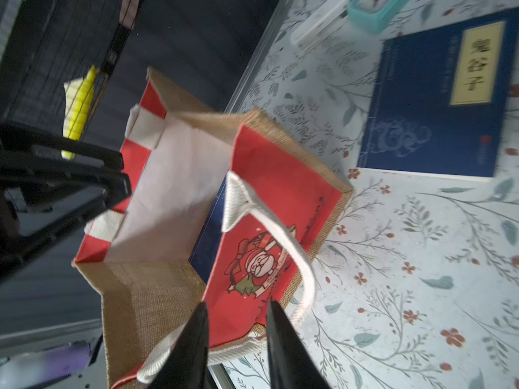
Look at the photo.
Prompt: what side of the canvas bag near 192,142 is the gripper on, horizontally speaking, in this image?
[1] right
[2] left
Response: 1

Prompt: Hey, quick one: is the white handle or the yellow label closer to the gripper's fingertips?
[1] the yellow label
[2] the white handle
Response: 2

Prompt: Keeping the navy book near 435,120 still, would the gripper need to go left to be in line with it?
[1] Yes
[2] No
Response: 2

